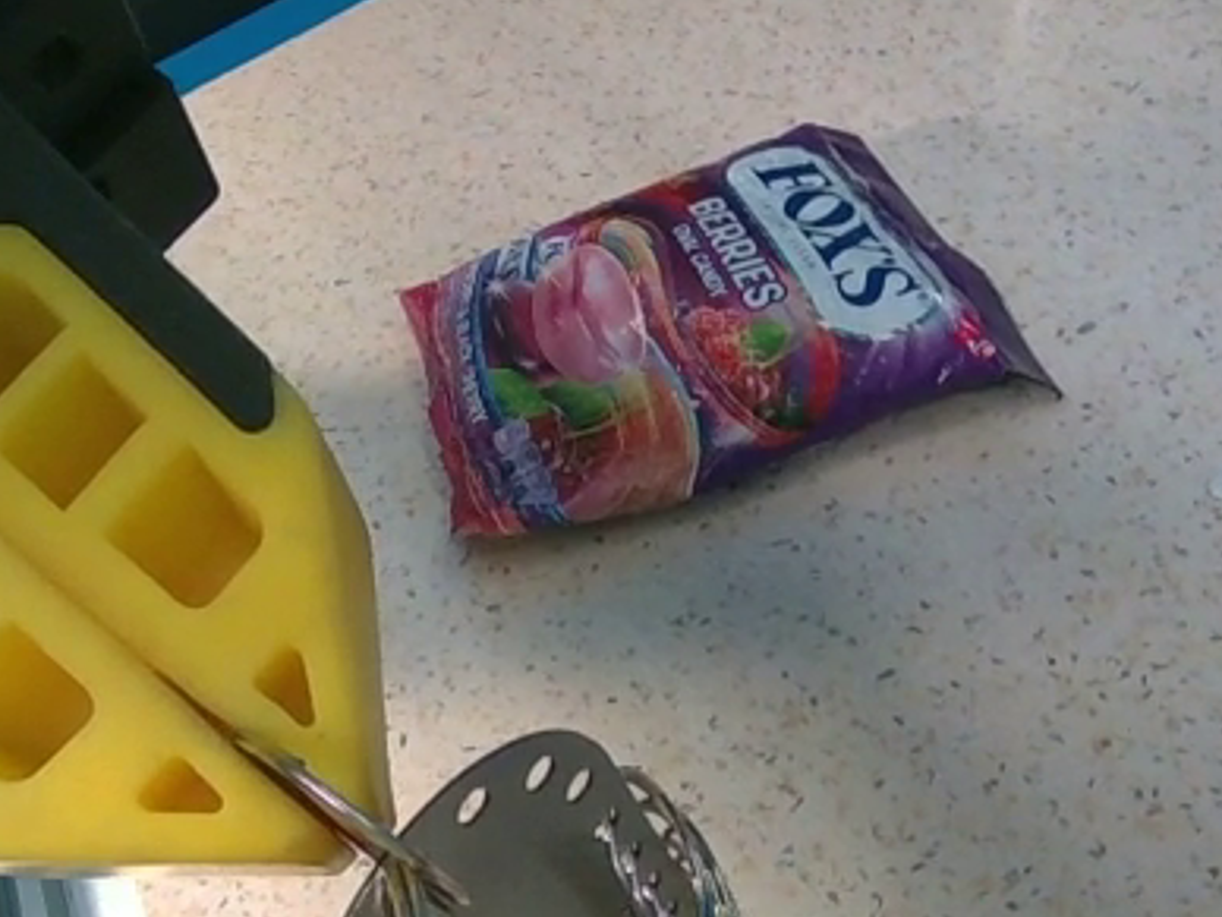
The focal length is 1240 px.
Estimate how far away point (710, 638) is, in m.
0.310
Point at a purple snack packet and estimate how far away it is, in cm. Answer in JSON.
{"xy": [716, 338], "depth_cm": 33.7}
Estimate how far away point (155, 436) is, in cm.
9.9
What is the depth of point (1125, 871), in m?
0.246
